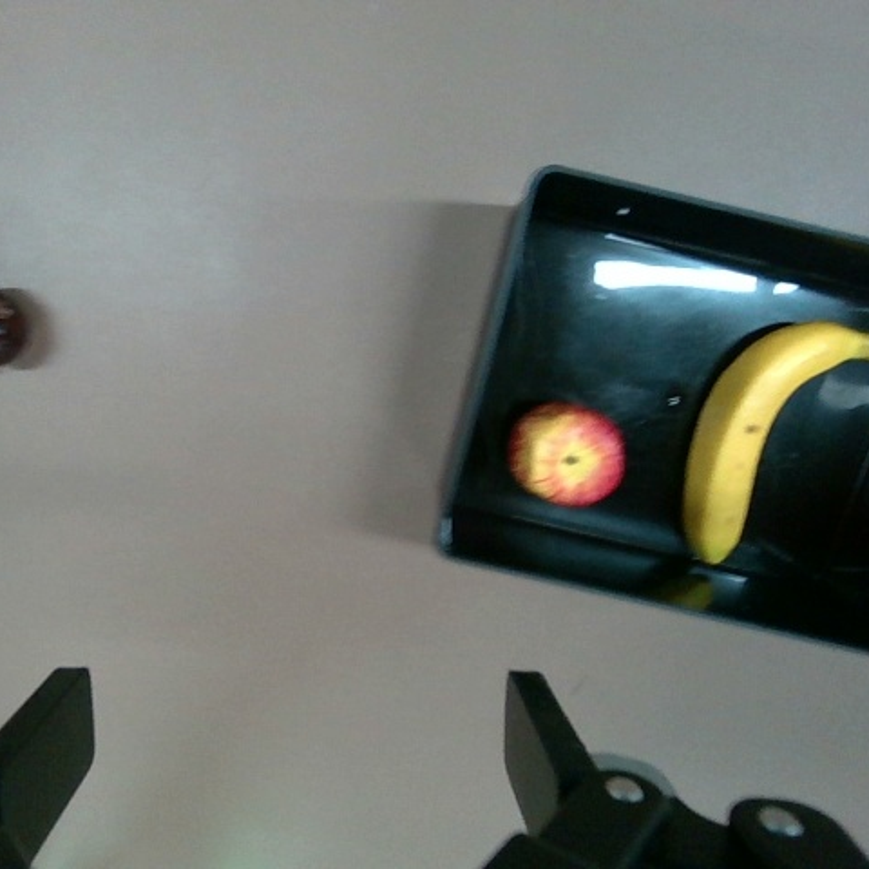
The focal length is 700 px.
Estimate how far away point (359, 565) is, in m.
0.553
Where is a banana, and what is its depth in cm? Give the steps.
Pixel: (757, 384)
Edge pixels: (683, 515), (839, 325)
Apparent size = √((839 − 683)² + (515 − 325)²) = 246 px
Actual size ≈ 16.3 cm
Depth = focal length × actual size ÷ apparent size = 700 × 16.3 ÷ 246 = 46.4 cm
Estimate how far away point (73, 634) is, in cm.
58.1
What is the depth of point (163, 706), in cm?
59.0
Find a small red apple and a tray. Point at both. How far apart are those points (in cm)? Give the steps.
Small red apple: pixel (567, 451), depth ≈ 46.0 cm
Tray: pixel (632, 288), depth ≈ 49.8 cm
Offset in the image plane ≈ 13.0 cm
Depth offset = 49.8 − 46.0 = 3.8 cm
Straight-line distance = √(offset in the image plane² + depth offset²) = √(13.0² + 3.8²) = 13.5 cm
